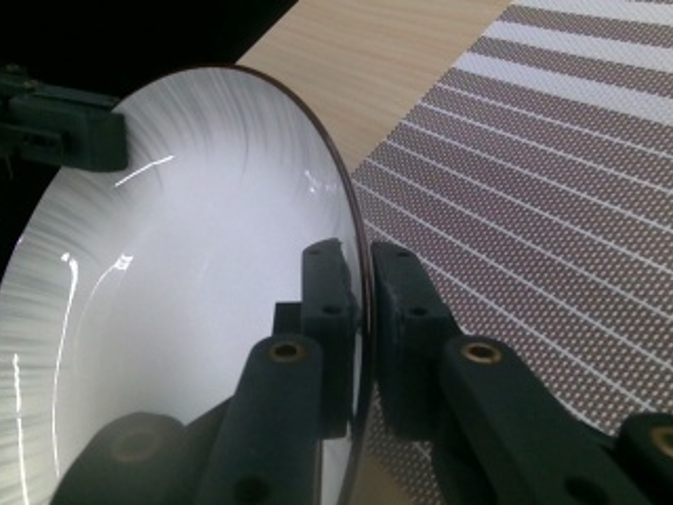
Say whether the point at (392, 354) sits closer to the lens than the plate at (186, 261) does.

yes

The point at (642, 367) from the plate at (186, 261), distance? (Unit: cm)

15.6

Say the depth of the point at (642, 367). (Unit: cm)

13.1

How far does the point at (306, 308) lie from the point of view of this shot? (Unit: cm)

7.9

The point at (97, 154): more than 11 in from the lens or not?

no

